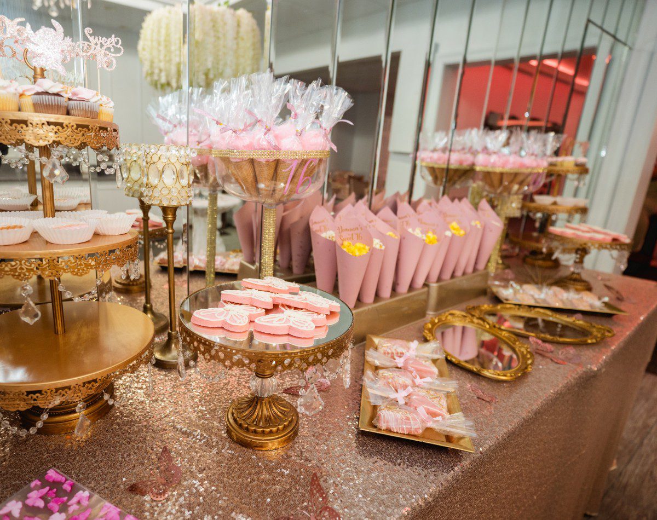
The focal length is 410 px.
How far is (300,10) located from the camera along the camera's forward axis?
125 cm

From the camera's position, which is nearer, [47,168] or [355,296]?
[47,168]

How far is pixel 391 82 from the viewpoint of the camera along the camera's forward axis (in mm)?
1545

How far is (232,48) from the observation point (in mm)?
1186

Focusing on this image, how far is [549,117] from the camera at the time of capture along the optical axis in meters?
2.90

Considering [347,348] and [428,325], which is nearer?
[347,348]

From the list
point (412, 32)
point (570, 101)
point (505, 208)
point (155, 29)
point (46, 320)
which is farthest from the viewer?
point (570, 101)

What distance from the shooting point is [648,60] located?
9.96ft

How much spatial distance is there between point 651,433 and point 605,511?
2.54 ft

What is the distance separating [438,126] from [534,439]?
62.1 inches

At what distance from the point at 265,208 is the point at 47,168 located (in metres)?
0.47

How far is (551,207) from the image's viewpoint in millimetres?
2074

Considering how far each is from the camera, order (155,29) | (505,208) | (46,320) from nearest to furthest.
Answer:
(46,320) → (155,29) → (505,208)

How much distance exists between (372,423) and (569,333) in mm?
920

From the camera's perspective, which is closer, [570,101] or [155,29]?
[155,29]

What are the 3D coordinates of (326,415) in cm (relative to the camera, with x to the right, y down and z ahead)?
(0, 31, 82)

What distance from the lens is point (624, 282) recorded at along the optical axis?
209 cm

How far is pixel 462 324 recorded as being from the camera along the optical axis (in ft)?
4.20

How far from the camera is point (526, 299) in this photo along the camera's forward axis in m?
1.54

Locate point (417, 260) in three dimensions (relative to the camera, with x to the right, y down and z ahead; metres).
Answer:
(0.28, 0.00, 1.26)

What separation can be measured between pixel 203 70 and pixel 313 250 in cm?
59

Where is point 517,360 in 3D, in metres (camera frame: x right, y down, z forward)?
(0.51, 0.27, 1.11)

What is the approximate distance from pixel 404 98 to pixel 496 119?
115 centimetres
